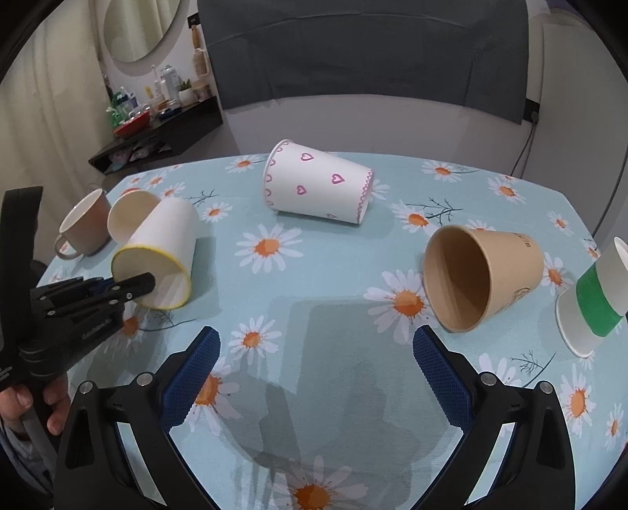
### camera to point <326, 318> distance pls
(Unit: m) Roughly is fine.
0.17 metres

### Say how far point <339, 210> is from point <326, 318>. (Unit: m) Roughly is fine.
0.09 metres

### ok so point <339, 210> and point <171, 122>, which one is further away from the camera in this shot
point <171, 122>

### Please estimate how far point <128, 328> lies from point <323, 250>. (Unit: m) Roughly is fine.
0.20 metres

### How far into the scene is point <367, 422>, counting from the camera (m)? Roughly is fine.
0.12 metres

